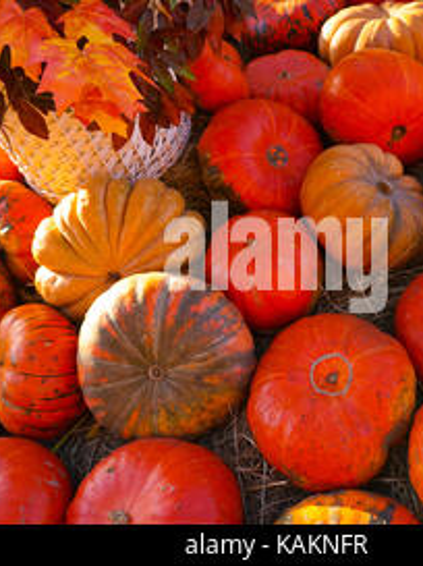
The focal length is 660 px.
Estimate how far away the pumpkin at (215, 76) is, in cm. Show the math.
Edges: (209, 42), (209, 111)
Physical size ~ 31.6 cm
Apparent size = 111 - 42 = 69 px
Distance from the camera = focal length * physical size / apparent size = 660 * 31.6 / 69 = 302.3 cm
